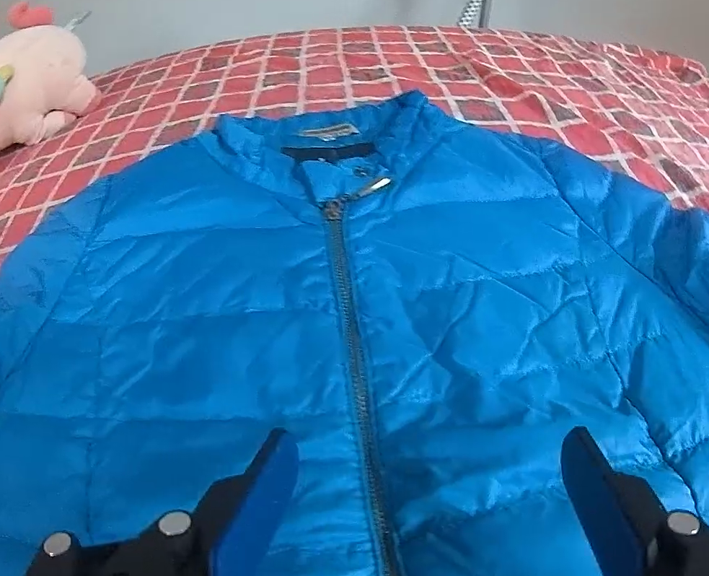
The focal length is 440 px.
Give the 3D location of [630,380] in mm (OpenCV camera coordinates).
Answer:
(135, 45, 183)

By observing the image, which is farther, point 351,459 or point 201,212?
point 201,212

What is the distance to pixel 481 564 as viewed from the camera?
0.134 m

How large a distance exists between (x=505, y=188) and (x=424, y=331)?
0.449 feet

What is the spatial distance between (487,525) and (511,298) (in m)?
0.121

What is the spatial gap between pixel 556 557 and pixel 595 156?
342 millimetres

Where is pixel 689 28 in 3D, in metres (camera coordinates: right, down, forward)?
(0.940, -0.822, 0.860)

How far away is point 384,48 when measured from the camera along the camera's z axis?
51.6cm

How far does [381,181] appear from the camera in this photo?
296 millimetres

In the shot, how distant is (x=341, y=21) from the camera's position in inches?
38.05

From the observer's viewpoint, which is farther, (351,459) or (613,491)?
(351,459)

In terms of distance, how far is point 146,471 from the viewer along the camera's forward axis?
16.4 centimetres

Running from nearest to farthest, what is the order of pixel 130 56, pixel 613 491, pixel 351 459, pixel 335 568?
1. pixel 613 491
2. pixel 335 568
3. pixel 351 459
4. pixel 130 56

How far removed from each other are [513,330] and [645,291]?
0.098 meters

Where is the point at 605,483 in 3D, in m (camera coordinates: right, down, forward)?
(0.051, 0.041, 0.075)

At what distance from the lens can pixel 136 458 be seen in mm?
168

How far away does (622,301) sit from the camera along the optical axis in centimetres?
21.9

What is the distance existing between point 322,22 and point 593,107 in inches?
31.49

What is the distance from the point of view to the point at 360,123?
0.352 metres

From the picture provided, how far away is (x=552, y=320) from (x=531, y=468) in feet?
0.280

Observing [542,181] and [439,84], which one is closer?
[542,181]

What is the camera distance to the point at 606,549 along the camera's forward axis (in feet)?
0.226

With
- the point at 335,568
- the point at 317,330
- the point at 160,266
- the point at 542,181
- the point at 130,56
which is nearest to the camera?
the point at 335,568
